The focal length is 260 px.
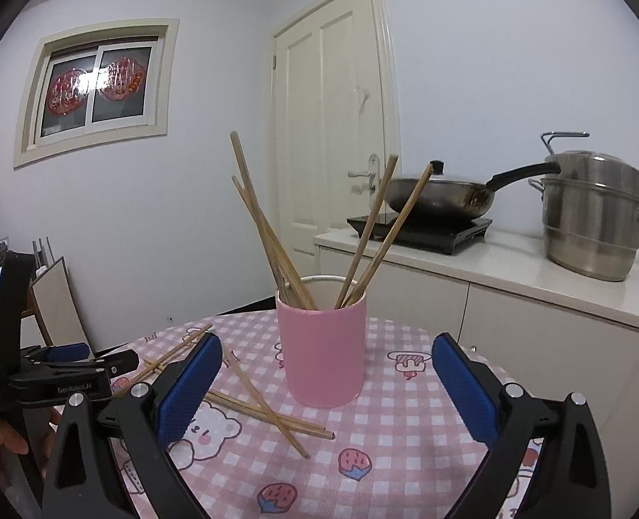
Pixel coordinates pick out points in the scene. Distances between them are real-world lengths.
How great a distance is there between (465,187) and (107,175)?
1.575m

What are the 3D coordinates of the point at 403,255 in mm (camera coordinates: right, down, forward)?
(158, -9, 481)

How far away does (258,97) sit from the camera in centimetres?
146.8

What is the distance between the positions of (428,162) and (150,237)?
4.647ft

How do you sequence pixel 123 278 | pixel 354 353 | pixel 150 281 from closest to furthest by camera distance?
pixel 354 353 → pixel 123 278 → pixel 150 281

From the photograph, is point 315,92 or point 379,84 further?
point 315,92

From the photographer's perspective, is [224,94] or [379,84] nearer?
[379,84]

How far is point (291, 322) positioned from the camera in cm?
20.3

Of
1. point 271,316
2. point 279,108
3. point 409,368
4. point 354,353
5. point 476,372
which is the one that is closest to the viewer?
point 476,372

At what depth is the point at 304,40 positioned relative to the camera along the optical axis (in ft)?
3.762

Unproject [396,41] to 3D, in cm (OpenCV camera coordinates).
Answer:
(30.9, -90.8, 78.6)

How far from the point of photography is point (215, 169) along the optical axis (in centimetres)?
142.6

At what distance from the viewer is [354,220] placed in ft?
2.012

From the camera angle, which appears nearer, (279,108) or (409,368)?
(409,368)

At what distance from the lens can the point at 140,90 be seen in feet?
3.478

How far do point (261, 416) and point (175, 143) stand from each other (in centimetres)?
151.3

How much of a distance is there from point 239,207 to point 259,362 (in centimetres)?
141.8

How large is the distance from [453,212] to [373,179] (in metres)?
0.580

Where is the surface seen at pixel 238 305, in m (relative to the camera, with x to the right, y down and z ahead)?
(-0.539, 0.305, 1.701)

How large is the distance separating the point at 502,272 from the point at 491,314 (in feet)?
0.234

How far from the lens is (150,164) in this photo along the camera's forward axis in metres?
1.178

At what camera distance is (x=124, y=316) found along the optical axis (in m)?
1.212

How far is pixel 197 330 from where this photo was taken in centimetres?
36.5
